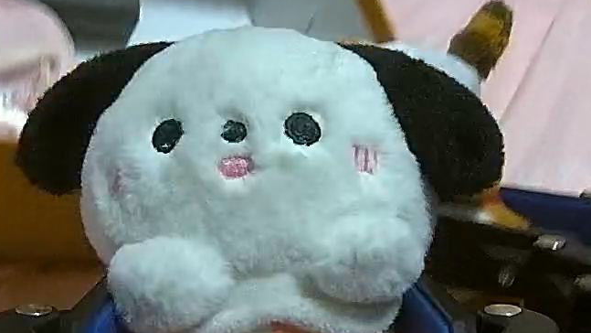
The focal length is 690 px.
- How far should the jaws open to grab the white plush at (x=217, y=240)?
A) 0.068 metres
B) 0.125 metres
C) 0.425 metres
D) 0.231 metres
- A)
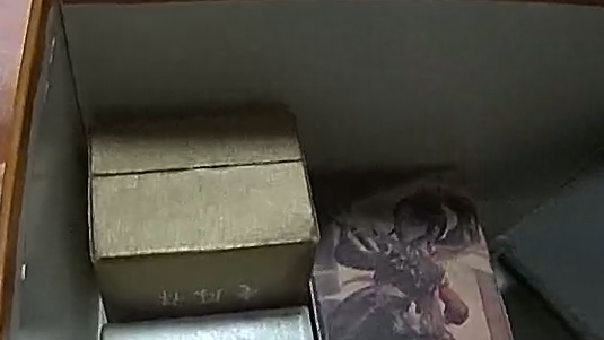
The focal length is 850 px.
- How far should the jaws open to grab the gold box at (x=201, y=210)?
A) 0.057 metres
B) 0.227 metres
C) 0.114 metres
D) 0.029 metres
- A)
